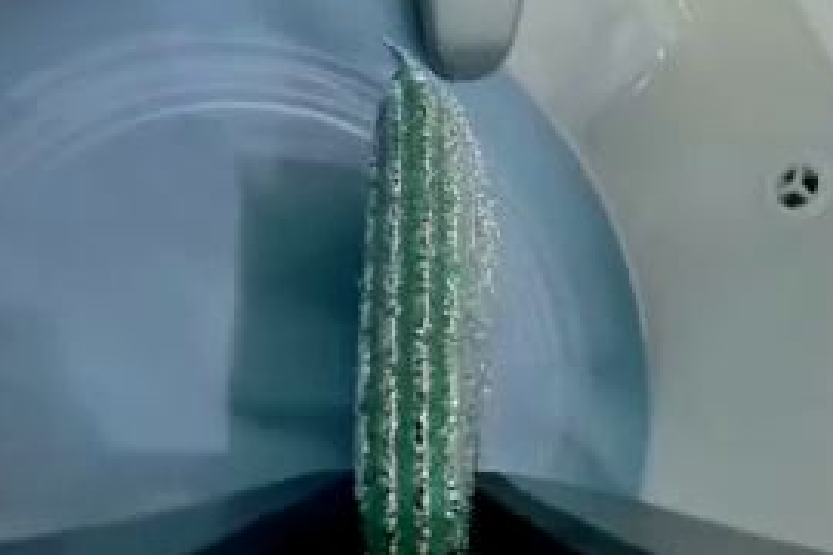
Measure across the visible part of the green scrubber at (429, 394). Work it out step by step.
True span ≈ 2.3 cm
Opposite edges: (358, 390), (481, 398)
Span in pixels = √((481 − 358)² + (398 − 390)²) = 123 px
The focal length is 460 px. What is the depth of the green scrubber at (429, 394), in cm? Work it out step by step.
Distance = focal length × true span / span in pixels = 460 × 2.3 / 123 = 8.6 cm
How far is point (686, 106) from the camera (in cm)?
19.5
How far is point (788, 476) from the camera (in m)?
0.116
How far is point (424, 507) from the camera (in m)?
0.079
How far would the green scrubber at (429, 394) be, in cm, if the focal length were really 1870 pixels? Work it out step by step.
Distance = focal length × true span / span in pixels = 1870 × 2.3 / 123 = 35.0 cm
